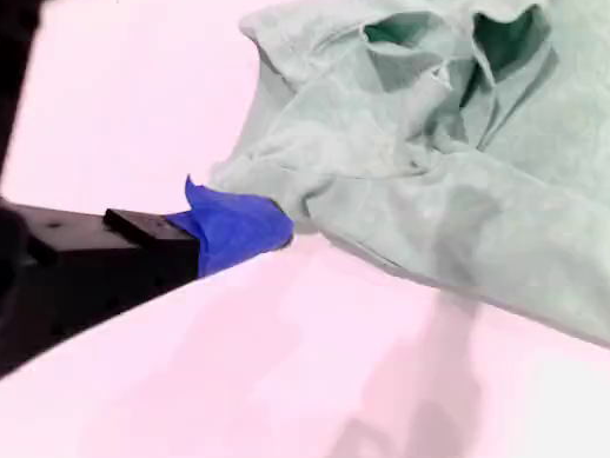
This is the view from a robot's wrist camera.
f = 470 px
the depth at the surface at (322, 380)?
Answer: Estimated at 17.0 cm.
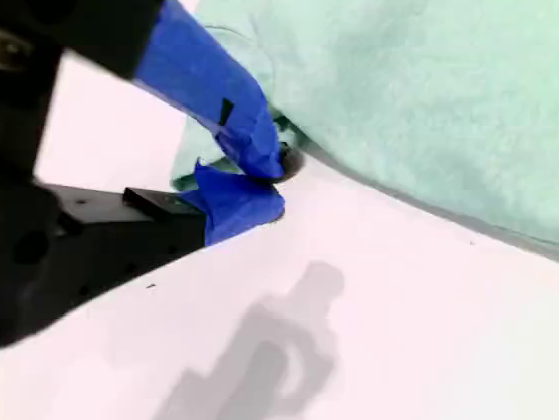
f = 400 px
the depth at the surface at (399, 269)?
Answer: Estimated at 15.5 cm.
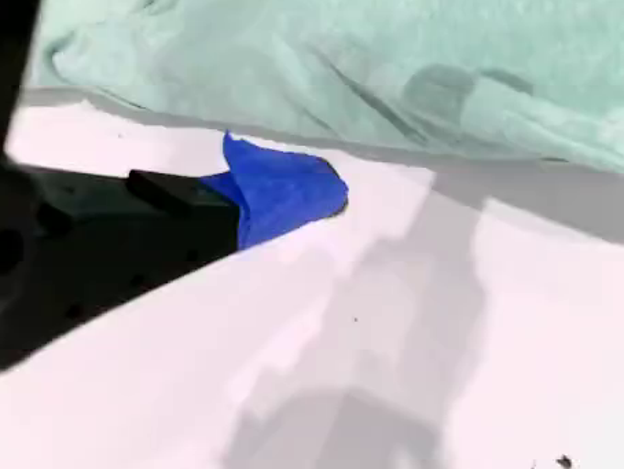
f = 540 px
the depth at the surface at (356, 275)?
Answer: Estimated at 16.6 cm.
